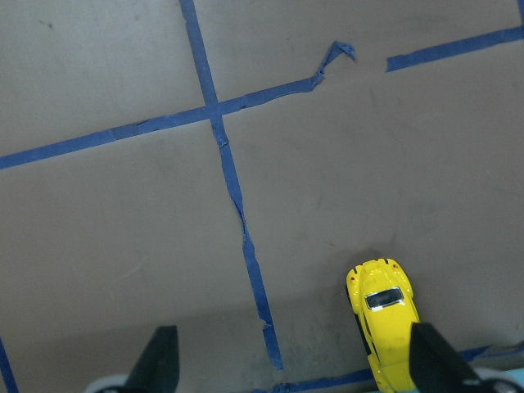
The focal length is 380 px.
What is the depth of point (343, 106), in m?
0.290
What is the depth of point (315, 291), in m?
0.310
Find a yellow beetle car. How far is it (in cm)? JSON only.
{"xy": [379, 290], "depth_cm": 27.8}
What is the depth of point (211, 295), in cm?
31.7
